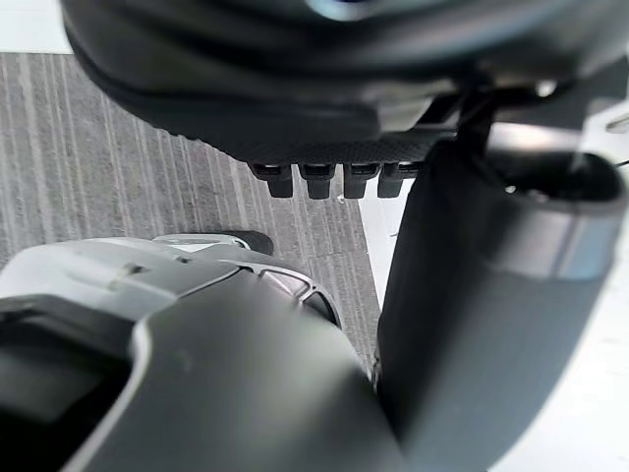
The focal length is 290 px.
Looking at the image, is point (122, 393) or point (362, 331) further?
point (362, 331)

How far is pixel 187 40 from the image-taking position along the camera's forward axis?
0.045 meters

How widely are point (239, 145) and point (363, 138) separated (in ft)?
0.097

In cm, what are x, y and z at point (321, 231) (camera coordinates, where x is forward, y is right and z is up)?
(69.1, -1.7, 4.5)

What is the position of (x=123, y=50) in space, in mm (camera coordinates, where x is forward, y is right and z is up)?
(47, -33, 32)

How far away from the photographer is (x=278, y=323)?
0.088 metres

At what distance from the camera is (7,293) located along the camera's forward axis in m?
0.090

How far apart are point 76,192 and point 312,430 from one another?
2.079 feet

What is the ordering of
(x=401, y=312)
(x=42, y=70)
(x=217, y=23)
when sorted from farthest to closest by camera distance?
1. (x=42, y=70)
2. (x=401, y=312)
3. (x=217, y=23)

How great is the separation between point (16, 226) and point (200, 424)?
2.096 ft

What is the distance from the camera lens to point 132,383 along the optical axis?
2.54 inches

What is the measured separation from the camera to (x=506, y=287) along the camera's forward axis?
49 mm

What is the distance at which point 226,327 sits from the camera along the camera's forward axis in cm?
7.6

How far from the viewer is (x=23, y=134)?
485 mm

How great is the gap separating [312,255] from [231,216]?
0.636 ft

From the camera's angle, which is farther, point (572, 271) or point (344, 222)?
point (344, 222)

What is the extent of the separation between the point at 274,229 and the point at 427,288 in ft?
1.983

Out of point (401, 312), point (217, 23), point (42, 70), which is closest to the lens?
point (217, 23)

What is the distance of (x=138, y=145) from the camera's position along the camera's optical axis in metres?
0.554

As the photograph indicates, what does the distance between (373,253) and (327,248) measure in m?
0.115

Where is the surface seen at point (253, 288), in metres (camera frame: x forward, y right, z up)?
(0.101, -0.026, -0.013)

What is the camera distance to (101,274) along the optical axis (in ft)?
0.290

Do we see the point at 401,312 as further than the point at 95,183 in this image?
No
